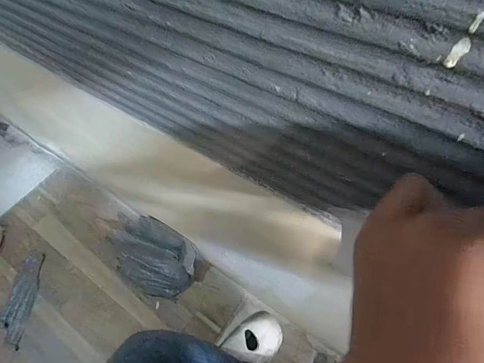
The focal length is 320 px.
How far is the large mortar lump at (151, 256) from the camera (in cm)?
57.4
